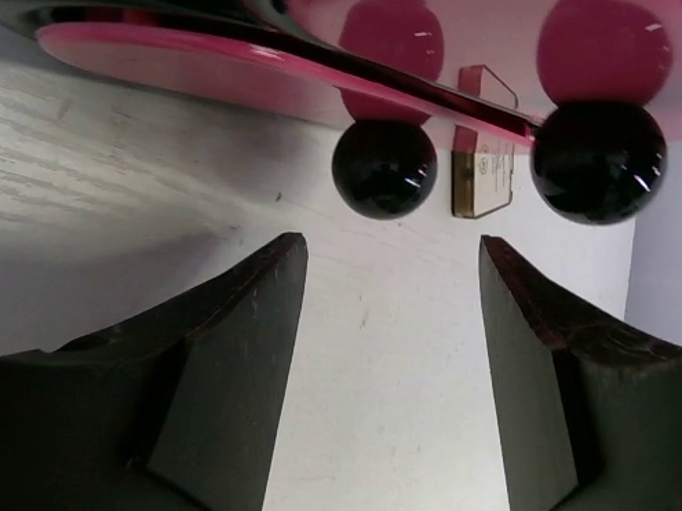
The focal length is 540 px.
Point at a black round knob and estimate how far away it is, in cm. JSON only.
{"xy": [600, 152], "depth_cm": 10.5}
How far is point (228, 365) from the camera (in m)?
0.088
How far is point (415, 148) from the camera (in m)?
0.149
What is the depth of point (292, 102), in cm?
13.6
